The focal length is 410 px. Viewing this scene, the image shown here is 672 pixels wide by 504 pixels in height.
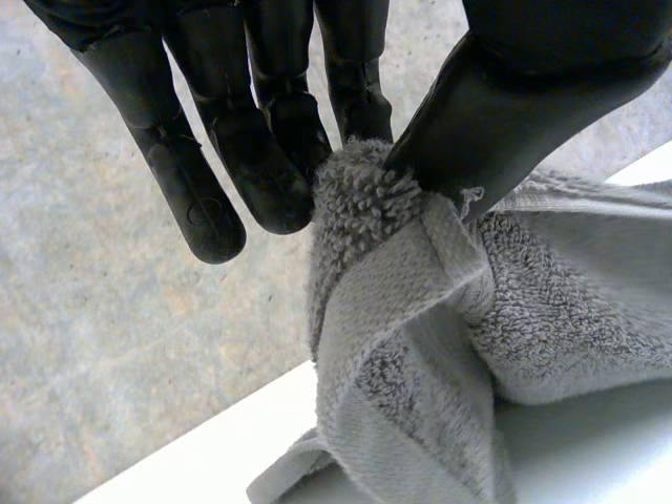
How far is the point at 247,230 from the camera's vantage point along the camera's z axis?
1.764ft

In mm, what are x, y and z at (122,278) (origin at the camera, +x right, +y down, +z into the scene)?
(-256, 28, 489)

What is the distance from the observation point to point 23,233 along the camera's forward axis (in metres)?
0.458

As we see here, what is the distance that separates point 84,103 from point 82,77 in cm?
3.1

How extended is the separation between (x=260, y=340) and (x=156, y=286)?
146 mm

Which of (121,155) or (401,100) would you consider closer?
(121,155)

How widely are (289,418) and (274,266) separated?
195 millimetres

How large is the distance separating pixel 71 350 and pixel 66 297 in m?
0.061

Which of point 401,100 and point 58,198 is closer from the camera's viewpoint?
point 58,198

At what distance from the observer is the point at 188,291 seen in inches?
20.19

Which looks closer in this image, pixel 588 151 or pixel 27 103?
pixel 27 103

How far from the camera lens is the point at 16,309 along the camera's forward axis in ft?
1.492

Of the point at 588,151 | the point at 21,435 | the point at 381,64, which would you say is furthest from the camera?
the point at 588,151

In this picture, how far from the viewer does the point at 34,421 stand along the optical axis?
1.502ft

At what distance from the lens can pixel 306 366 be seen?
544mm

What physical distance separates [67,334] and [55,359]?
1.20 inches

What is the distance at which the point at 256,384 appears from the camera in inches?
21.10

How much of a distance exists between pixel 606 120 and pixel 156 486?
90.1 cm

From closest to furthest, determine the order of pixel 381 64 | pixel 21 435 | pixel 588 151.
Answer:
pixel 21 435 < pixel 381 64 < pixel 588 151

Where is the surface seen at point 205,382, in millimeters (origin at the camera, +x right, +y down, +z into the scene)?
(-165, 160, 516)

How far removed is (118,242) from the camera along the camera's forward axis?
0.488 meters

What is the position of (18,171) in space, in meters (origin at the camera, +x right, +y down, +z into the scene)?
(-0.357, -0.094, 0.457)

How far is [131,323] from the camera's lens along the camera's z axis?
491mm
